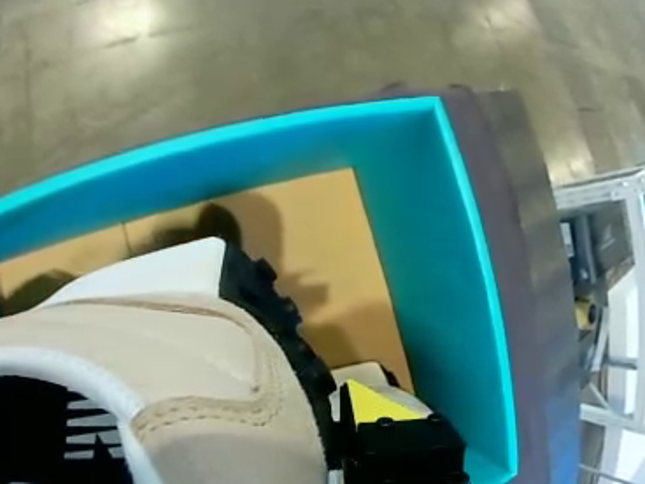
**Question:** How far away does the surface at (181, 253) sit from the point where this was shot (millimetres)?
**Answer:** It's about 116 mm away.

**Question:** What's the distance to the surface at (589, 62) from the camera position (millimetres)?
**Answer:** I'd say 1949 mm.

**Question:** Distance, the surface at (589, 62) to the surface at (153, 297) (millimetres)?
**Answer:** Around 3053 mm, point to point.

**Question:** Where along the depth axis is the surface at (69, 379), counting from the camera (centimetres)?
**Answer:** The surface at (69, 379) sits about 6.1 cm away.

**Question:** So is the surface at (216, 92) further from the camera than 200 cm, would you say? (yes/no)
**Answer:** no

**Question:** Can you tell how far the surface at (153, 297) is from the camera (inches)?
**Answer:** Around 3.8 in.

